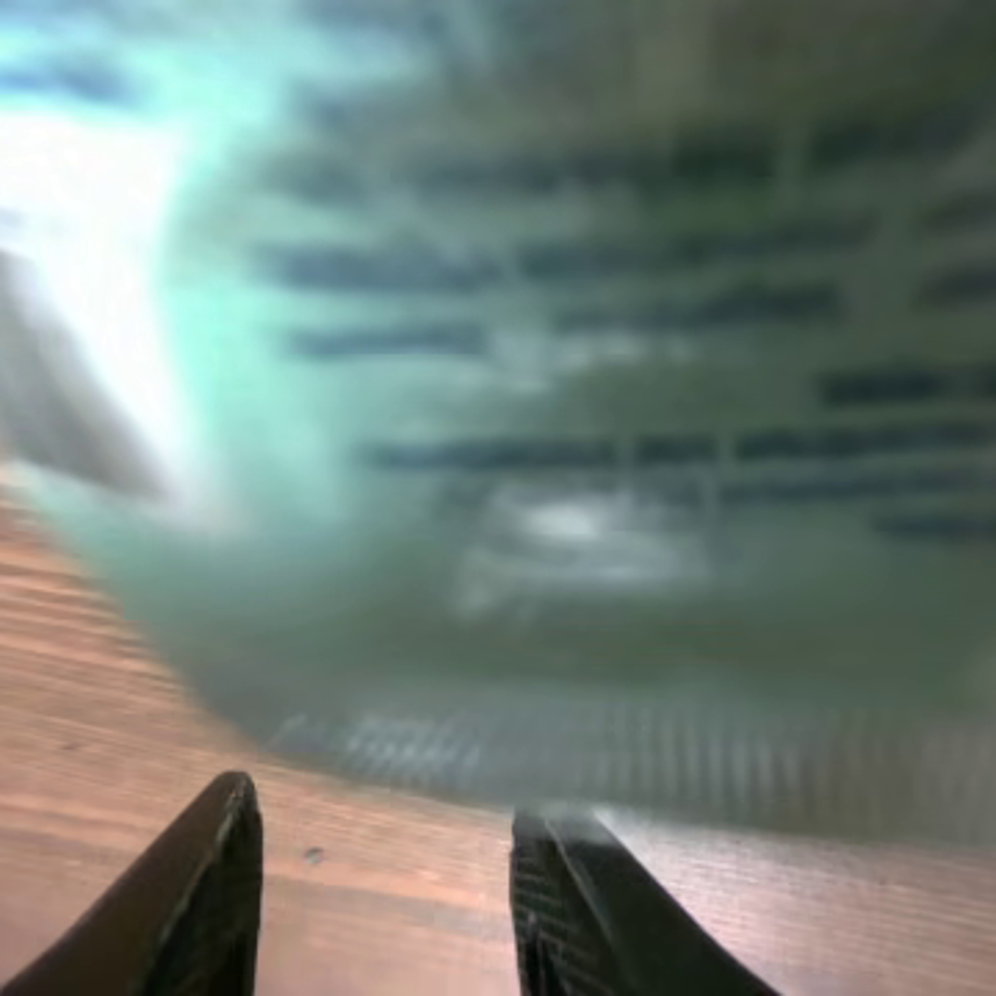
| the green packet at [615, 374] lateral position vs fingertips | 1.7 cm right |
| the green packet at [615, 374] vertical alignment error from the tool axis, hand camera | 5.2 cm up |
